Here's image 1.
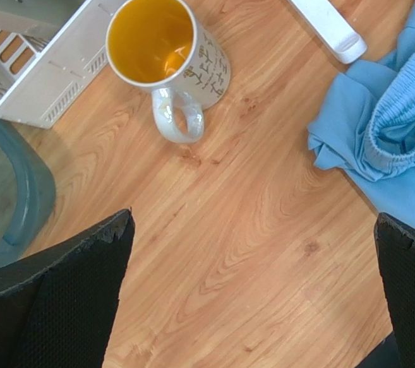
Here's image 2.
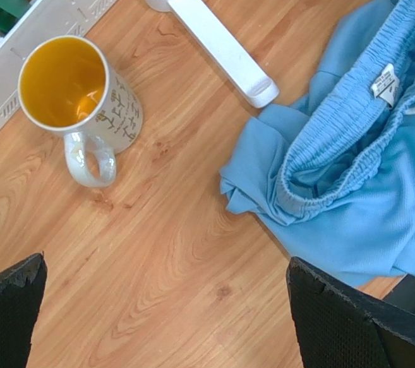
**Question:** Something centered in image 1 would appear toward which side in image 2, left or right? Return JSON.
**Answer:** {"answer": "left"}

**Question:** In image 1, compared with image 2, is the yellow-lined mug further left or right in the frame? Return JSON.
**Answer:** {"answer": "right"}

